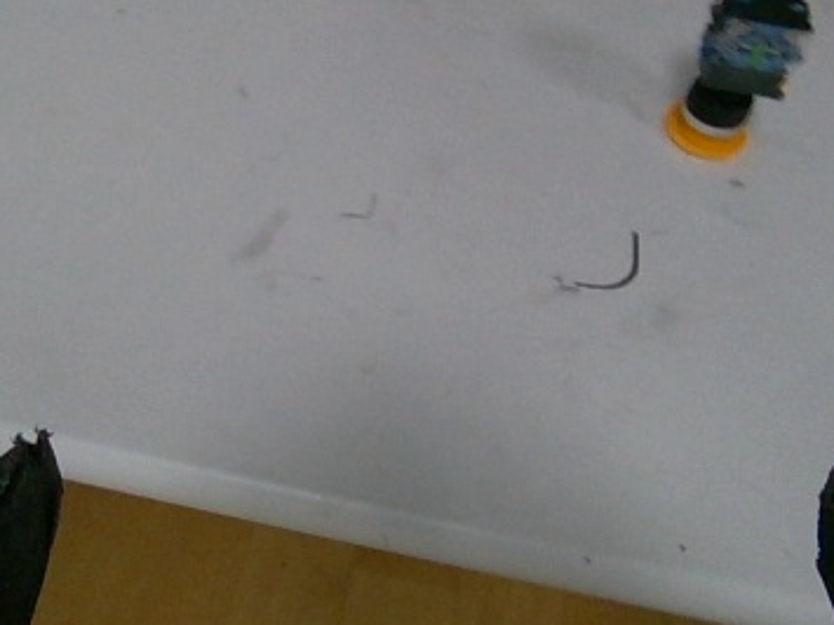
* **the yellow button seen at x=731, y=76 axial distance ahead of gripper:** 0.31 metres
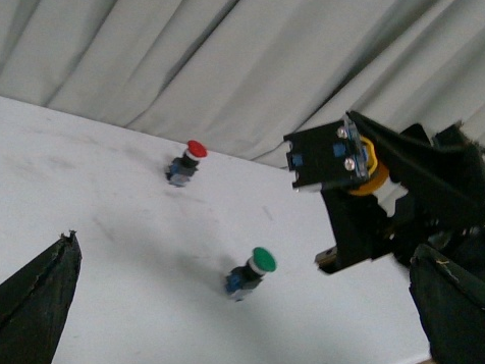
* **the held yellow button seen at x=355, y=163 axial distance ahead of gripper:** 0.09 metres
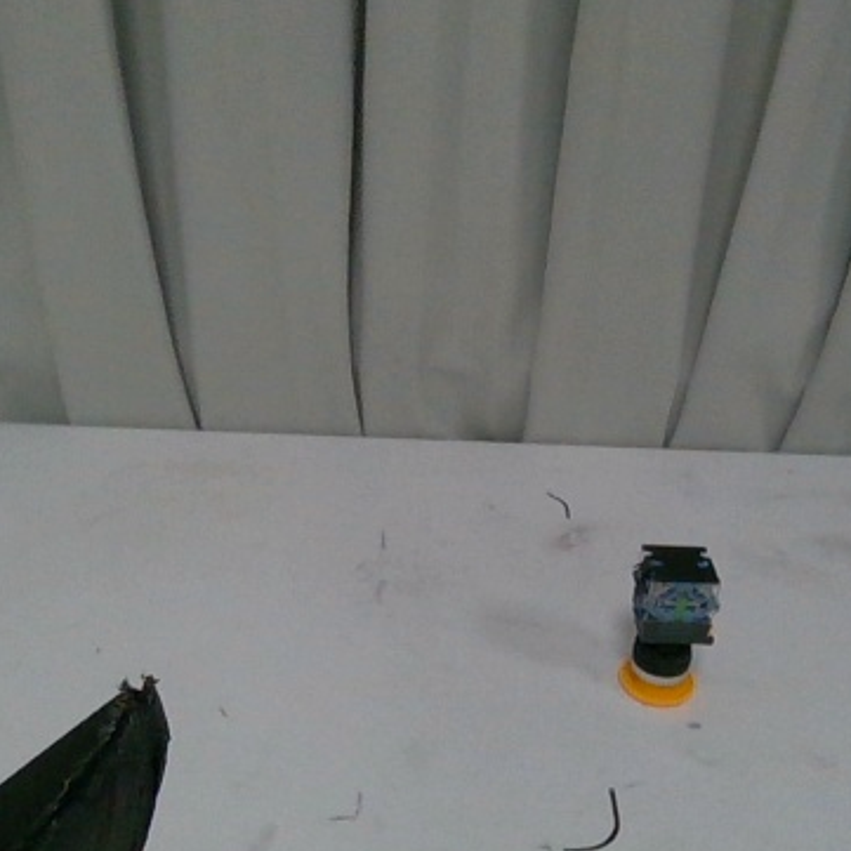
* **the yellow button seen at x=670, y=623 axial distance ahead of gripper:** 0.28 metres
